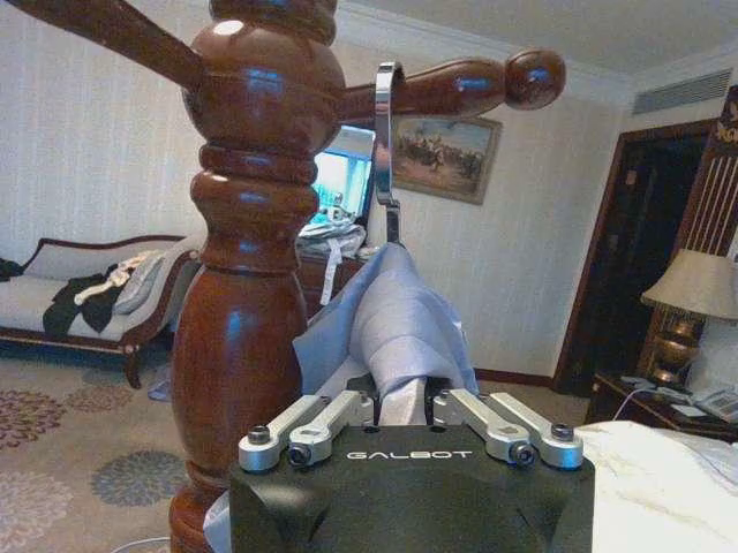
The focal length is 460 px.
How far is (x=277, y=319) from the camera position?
0.889 ft

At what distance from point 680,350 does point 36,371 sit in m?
3.545

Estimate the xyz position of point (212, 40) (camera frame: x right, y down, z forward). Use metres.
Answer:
(-0.080, -0.122, 0.227)

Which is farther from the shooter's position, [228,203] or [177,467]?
[177,467]

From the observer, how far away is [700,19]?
94.29 inches

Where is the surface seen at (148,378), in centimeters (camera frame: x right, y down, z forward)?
(-135.5, 58.8, 274.6)

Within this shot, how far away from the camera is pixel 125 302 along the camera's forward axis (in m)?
2.554

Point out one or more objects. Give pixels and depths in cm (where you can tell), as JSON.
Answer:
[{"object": "hanger", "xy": [385, 150]}, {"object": "wooden stand", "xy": [249, 266], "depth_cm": 25.8}]

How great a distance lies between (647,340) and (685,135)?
1326 mm

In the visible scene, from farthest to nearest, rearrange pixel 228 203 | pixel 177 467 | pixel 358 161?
pixel 358 161 → pixel 177 467 → pixel 228 203

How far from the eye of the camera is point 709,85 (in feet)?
8.987

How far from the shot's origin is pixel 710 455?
151.6cm

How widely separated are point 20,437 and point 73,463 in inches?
12.62

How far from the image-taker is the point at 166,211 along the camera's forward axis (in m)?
3.137

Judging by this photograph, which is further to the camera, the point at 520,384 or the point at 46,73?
the point at 520,384

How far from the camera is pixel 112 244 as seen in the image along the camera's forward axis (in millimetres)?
3092

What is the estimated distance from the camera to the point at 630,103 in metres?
3.407

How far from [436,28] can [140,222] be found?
245.4cm
